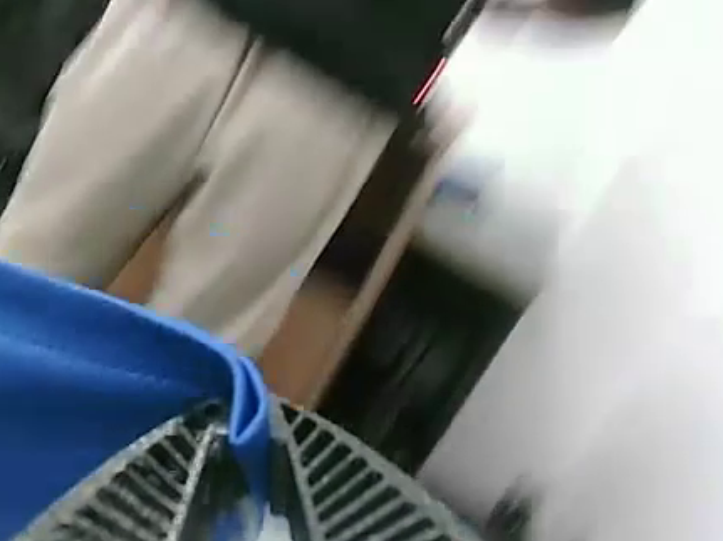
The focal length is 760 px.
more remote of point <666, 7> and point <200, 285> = point <666, 7>
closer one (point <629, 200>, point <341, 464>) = point <341, 464>
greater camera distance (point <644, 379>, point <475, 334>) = point <475, 334>
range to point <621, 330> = 1.32 m
